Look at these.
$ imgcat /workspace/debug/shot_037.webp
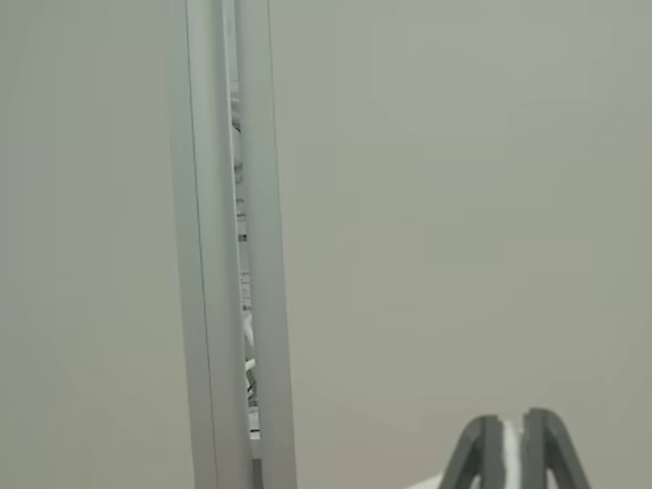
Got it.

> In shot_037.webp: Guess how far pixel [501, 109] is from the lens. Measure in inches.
17.9 inches.
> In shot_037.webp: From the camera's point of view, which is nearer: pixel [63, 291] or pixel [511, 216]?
Pixel [511, 216].
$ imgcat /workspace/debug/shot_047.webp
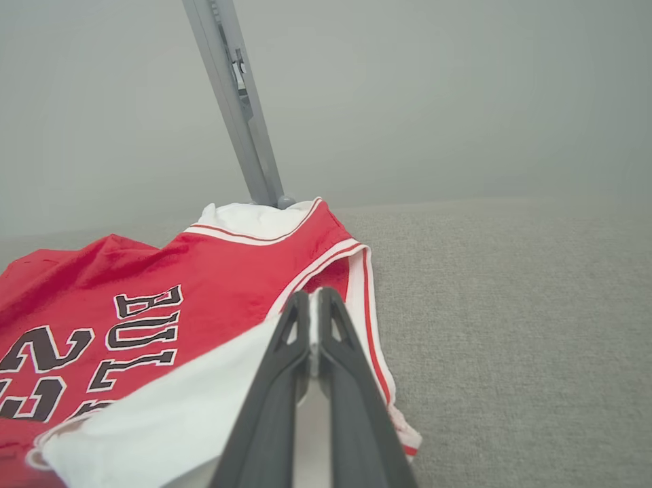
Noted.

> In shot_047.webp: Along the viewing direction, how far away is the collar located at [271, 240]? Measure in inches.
12.4 inches.
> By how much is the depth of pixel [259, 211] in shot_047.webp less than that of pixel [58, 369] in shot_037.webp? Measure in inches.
9.4 inches.
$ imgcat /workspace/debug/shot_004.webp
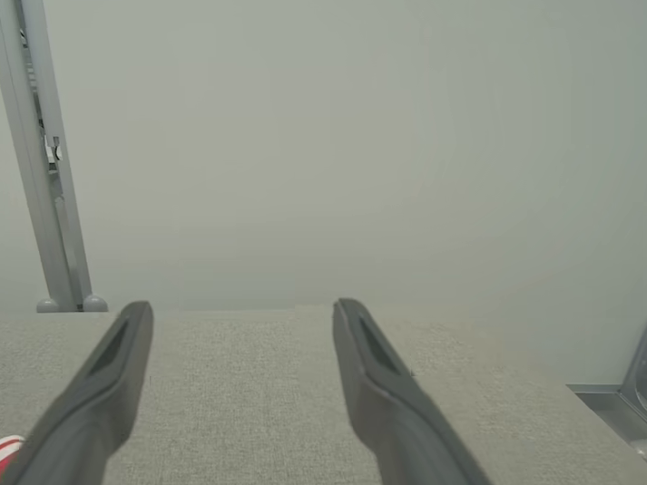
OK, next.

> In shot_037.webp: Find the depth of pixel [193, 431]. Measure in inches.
21.0 inches.
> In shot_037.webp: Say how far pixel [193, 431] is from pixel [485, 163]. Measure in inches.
12.0 inches.
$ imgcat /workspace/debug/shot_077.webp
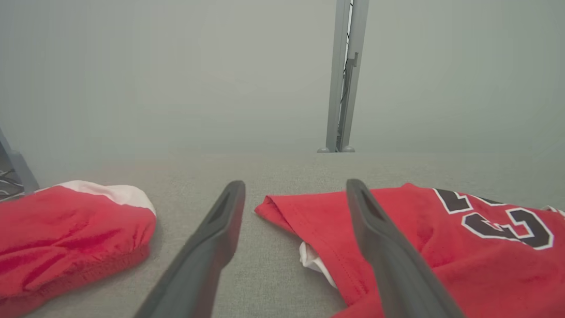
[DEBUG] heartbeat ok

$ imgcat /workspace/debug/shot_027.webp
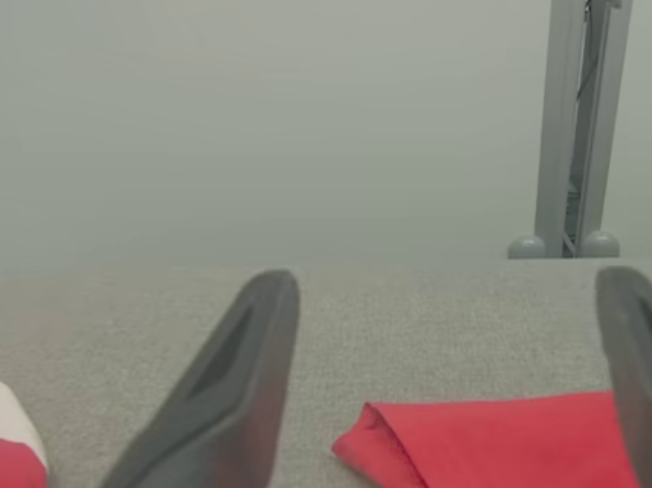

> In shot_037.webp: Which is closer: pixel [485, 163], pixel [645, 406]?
Pixel [645, 406].
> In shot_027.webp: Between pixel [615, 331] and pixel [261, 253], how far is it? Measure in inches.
28.0 inches.
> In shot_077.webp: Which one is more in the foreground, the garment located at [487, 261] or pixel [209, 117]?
The garment located at [487, 261].
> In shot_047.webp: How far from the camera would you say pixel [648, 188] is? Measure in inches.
21.3 inches.
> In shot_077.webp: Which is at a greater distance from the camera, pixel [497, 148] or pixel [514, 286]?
Pixel [497, 148].
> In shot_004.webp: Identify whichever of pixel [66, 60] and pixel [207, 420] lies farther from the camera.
Pixel [66, 60].
